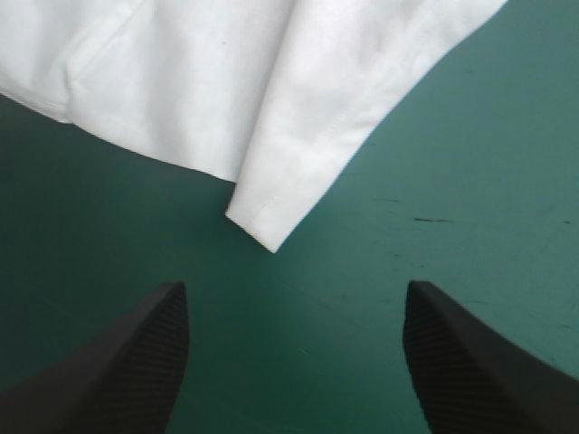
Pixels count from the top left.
(1) From the camera, how far is the T-shirt at pixel (270,221)? Not visible? Then just say "None".
Solution: 22.4 centimetres
(2) Along the viewing direction, how far away is point (516,394)?
Solution: 6.9 centimetres
